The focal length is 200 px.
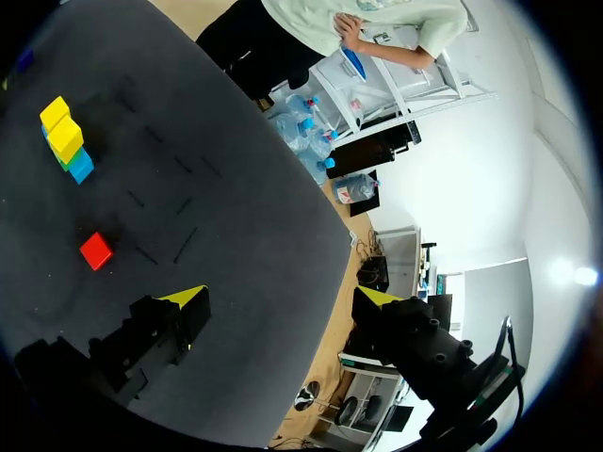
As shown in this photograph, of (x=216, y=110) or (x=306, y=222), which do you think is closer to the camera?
(x=216, y=110)

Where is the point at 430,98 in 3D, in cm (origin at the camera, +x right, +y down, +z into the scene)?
(109.8, -93.5, 102.8)

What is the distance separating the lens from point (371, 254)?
233.9 centimetres

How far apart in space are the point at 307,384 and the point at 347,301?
0.869 meters

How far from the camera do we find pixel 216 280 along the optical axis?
265 mm

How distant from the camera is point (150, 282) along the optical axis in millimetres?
196

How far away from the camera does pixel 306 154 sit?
1164 mm

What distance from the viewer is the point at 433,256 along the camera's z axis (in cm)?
220.1

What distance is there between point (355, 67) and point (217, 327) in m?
1.428

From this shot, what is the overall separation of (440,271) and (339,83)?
9.378 ft

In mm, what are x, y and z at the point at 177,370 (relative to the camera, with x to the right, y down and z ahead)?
(-154, 212, 185)

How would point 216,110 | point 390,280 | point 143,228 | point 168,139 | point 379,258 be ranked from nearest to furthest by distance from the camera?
point 143,228 < point 168,139 < point 216,110 < point 379,258 < point 390,280

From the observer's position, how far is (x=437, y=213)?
5.970ft

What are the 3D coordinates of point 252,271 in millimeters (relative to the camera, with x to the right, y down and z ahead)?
(-57, 85, 313)

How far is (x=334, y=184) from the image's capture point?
6.319 ft

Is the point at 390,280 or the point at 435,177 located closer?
the point at 435,177

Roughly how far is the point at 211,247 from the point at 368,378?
86.52 inches

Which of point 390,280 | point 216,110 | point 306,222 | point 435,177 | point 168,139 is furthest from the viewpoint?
point 390,280

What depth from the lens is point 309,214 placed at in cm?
44.0

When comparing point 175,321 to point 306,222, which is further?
point 306,222

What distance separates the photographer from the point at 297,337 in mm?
355

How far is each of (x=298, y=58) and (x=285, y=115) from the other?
611 millimetres

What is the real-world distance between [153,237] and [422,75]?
4.740 feet
